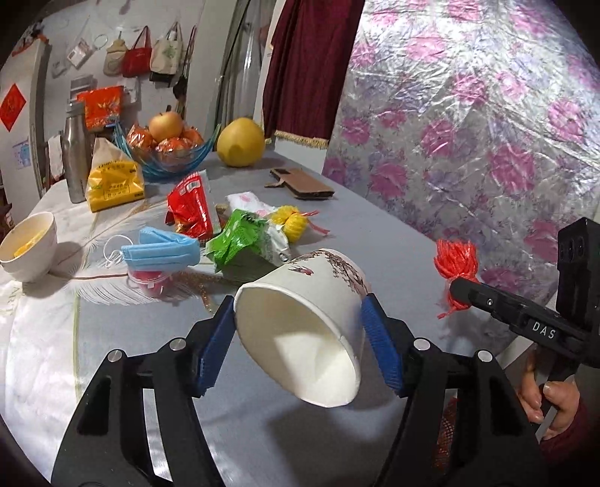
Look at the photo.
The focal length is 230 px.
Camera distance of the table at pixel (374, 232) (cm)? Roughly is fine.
39 centimetres.
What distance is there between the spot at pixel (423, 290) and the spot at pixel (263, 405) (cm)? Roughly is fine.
25 centimetres.
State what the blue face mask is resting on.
The blue face mask is resting on top of a small pinkish container.
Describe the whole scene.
A black gripper with blue pads holds a white paper cup with a printed design above a cluttered grey table. On the table are snack packets, a blue face mask, a bowl, a metal bottle, and a blue basket of fruit beside a large yellow fruit. Behind it are a shiny floral covering, a dark red curtain and bags hanging on a wall, and a hand holds another black gripper on the right.
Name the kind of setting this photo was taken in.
A room in a home
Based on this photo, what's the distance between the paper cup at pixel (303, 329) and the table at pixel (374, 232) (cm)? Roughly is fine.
29 centimetres.
